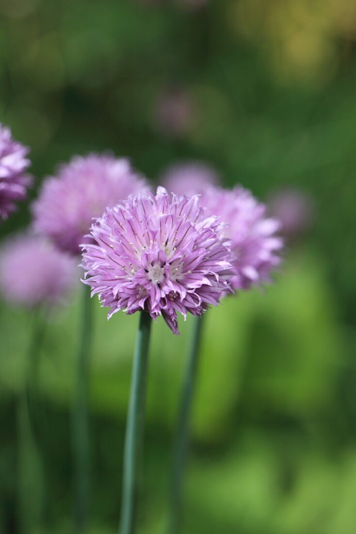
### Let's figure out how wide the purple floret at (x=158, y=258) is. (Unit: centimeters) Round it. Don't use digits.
three centimetres

